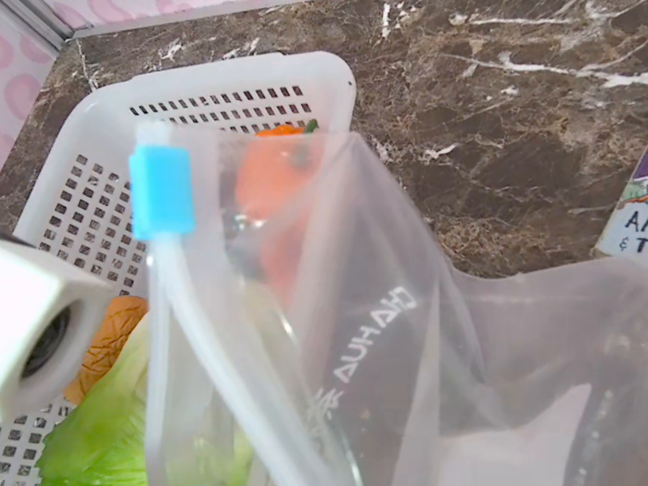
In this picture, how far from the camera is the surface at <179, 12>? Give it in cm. 66 centimeters
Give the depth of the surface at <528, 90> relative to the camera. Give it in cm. 39 centimeters
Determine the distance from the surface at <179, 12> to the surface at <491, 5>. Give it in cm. 38 centimeters
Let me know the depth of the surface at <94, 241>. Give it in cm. 46 centimeters
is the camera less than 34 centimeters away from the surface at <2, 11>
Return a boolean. false
